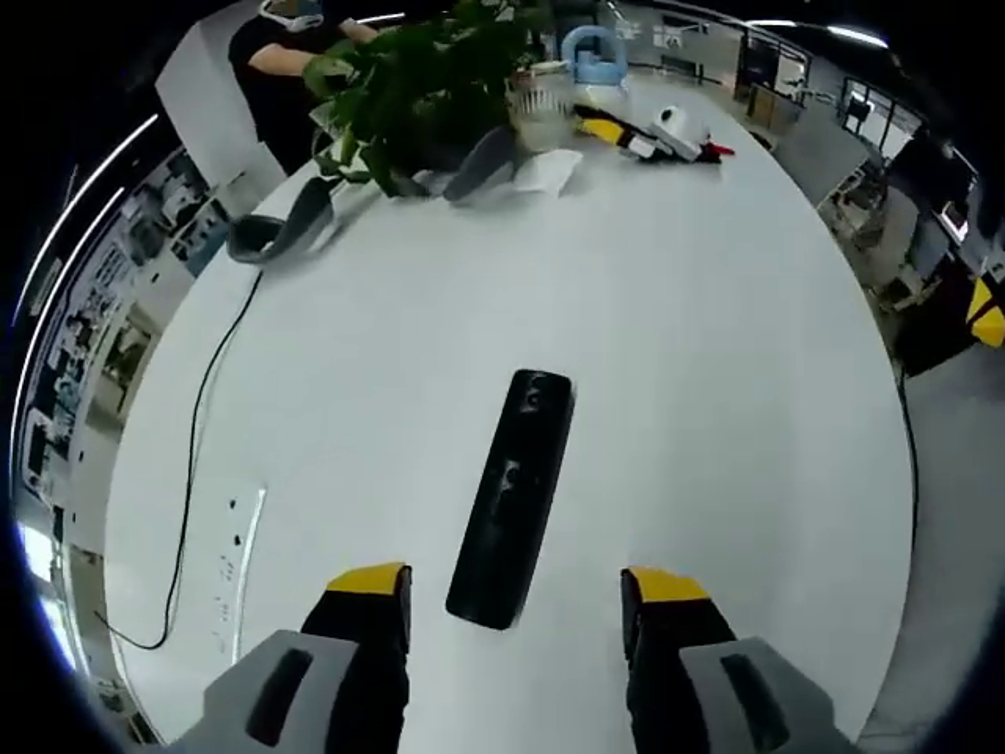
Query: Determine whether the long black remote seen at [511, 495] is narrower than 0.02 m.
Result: No
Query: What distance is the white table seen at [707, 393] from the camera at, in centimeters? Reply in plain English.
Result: From the lens, the white table seen at [707, 393] is about 19.8 cm away.
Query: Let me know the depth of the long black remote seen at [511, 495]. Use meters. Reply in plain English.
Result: The long black remote seen at [511, 495] has a depth from the camera of 0.176 m.
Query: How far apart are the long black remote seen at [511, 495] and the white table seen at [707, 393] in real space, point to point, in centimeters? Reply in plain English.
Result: The distance separating the long black remote seen at [511, 495] and the white table seen at [707, 393] is roughly 14.4 cm.
